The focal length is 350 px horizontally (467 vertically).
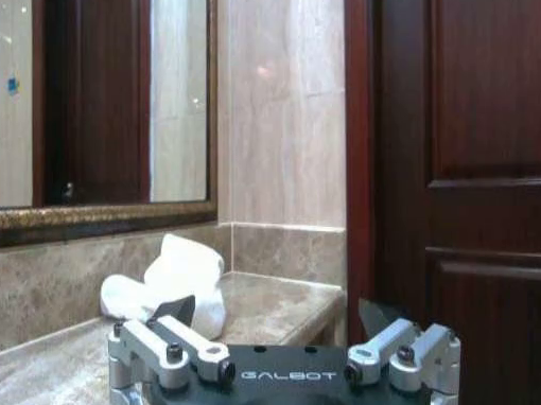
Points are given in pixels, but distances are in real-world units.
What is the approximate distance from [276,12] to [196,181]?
0.479 metres

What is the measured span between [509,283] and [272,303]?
59.1 centimetres

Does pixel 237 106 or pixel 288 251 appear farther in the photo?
pixel 237 106

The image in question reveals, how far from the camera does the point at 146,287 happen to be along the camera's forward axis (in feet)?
2.083

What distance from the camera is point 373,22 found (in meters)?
0.924

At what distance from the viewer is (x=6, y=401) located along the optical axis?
41.8cm

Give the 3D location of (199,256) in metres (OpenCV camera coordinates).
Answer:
(-0.137, 0.077, 0.667)

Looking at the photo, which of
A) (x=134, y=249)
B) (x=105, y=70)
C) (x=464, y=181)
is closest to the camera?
(x=134, y=249)

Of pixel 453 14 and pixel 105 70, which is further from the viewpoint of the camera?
pixel 105 70

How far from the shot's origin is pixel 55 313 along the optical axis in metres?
0.603

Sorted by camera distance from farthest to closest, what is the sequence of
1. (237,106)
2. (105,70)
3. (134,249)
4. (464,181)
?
1. (105,70)
2. (237,106)
3. (464,181)
4. (134,249)

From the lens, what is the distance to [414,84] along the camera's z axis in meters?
0.961

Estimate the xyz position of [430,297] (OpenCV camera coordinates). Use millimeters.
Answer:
(431, 192, 950)

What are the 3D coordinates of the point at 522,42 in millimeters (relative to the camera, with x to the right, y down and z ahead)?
(614, -293, 852)

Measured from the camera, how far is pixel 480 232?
89.7cm

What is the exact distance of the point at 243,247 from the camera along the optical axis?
107.2 cm

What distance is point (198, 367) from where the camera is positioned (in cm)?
12.8

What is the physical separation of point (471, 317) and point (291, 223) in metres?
0.503

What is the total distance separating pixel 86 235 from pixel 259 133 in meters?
0.559

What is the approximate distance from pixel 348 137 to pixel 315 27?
0.270 metres

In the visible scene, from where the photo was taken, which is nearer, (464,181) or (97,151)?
(464,181)

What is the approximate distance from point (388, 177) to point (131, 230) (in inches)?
27.32

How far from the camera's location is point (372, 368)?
0.411ft
